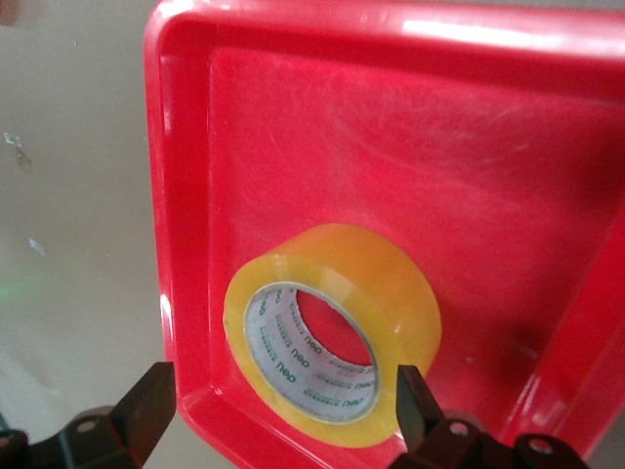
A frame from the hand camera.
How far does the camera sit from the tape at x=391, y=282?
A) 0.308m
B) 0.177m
B
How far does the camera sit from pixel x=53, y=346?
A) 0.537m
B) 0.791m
A
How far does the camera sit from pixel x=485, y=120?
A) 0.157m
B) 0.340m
A
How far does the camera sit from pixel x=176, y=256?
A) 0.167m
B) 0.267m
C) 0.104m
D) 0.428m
B
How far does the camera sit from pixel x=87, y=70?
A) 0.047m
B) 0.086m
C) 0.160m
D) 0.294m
D
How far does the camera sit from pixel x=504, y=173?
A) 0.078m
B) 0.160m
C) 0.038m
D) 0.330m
B
